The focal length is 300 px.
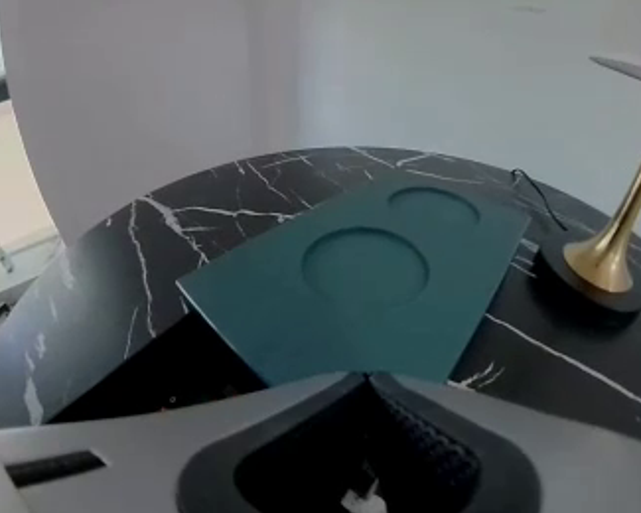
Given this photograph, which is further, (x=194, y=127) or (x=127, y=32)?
(x=194, y=127)

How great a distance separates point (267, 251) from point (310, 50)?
0.905 metres

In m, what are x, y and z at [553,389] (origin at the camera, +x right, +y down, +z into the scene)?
(0.161, 0.101, 0.166)

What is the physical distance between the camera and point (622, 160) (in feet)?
0.966

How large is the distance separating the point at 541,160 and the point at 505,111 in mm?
112

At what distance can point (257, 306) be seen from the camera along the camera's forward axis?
0.524 feet

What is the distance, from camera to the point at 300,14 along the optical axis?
802mm

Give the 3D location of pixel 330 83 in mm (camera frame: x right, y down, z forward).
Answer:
(16, -515, 811)

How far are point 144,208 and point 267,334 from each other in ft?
1.100

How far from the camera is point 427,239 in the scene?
0.199m

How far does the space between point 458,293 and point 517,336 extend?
103mm

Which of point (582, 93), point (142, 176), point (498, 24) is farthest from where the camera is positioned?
point (142, 176)

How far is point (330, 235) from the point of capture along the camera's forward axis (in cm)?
20.9

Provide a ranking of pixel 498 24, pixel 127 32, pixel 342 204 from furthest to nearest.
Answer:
1. pixel 127 32
2. pixel 498 24
3. pixel 342 204

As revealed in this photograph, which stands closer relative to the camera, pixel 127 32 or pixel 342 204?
pixel 342 204

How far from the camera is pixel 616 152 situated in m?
0.298

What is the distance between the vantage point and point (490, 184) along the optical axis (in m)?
0.421

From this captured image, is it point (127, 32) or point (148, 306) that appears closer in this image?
point (148, 306)

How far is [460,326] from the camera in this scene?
14.0 cm

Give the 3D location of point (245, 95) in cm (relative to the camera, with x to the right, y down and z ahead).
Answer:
(-37.8, -75.3, 131.2)

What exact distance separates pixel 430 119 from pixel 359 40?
30.4 centimetres

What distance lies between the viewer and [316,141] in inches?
38.69

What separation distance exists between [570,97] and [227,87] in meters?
1.350
